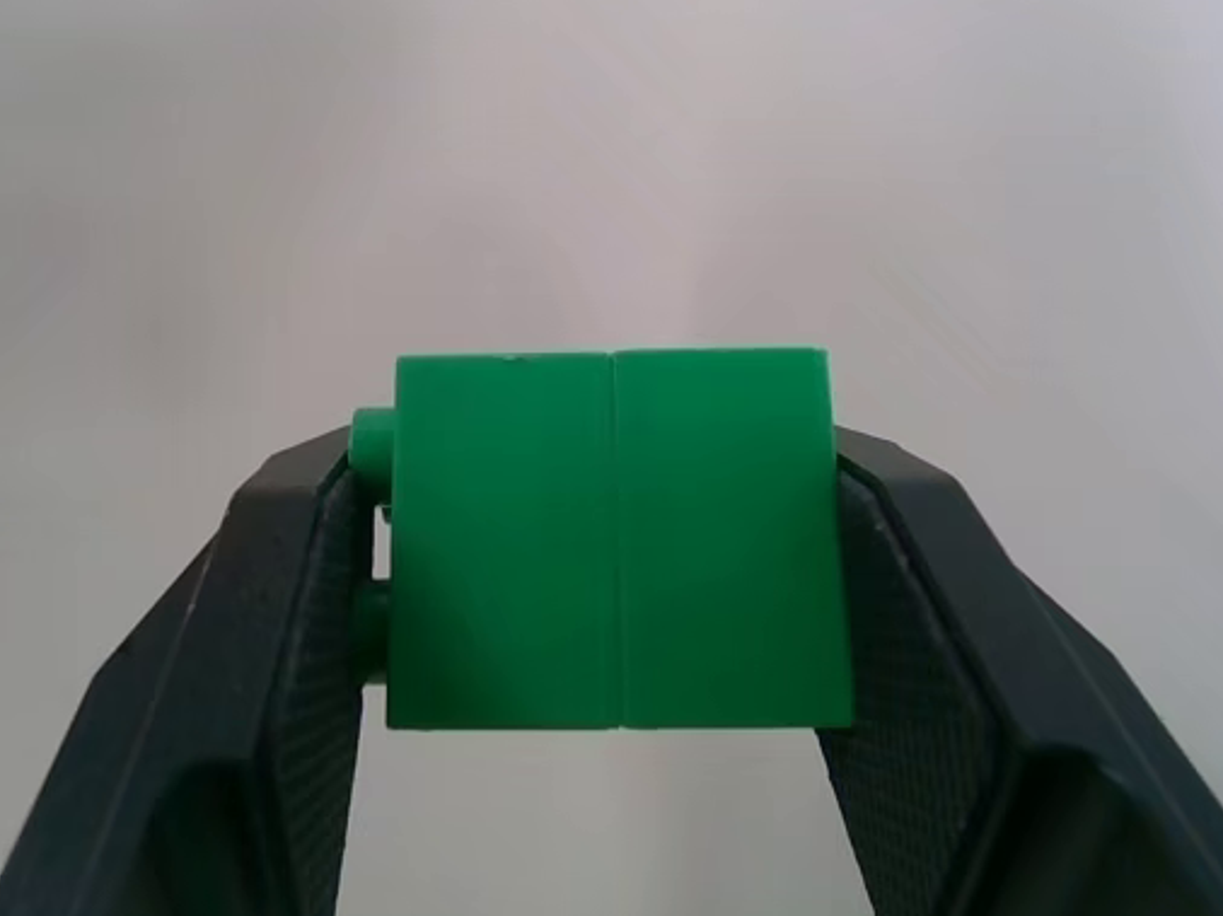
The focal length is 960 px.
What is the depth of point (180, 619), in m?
0.066
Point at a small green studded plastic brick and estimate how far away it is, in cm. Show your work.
Position in the image: (619, 559)
Edge pixels: (392, 546), (836, 536)
Size in pixels = sqrt((836 - 392)^2 + (546 - 536)^2) = 444 px
Physical size ≈ 3.8 cm
Depth = focal length * physical size / size in pixels = 960 * 3.8 / 444 = 8.2 cm
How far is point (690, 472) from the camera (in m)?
0.082
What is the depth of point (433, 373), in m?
0.085
